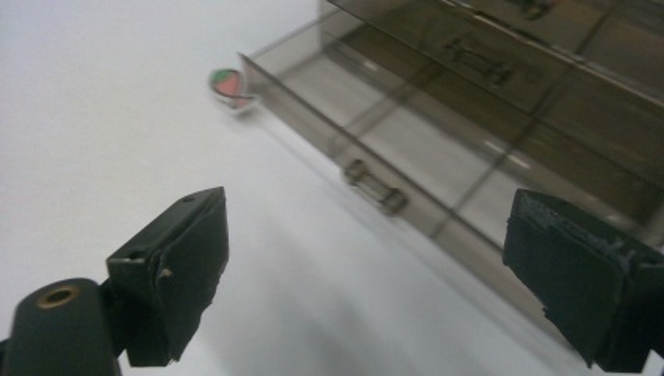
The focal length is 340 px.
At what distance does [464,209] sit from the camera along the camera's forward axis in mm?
182

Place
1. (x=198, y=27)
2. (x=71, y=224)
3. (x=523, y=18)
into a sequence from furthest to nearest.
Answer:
1. (x=198, y=27)
2. (x=71, y=224)
3. (x=523, y=18)

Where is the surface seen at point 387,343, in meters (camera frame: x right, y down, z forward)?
(0.024, 0.066, 0.143)

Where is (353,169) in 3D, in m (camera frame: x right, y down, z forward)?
(0.011, -0.009, 0.173)

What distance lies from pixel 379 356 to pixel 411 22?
172mm

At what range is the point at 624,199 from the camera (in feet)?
0.540

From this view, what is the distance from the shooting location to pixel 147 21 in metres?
0.270

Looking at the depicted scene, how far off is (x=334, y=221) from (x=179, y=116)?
0.396 feet

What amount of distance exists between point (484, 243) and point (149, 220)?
0.160 meters

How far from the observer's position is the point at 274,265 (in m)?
0.161

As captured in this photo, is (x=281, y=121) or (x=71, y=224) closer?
(x=71, y=224)

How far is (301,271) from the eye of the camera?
0.160 m

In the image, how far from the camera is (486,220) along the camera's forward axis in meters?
0.179

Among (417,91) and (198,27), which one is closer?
(417,91)

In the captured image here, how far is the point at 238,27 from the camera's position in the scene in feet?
0.886

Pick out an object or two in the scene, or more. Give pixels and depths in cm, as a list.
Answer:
- smoky plastic organiser box [470,118]: 19.8 cm

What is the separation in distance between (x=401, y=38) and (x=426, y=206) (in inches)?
4.22

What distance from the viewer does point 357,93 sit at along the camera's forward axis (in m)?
0.231
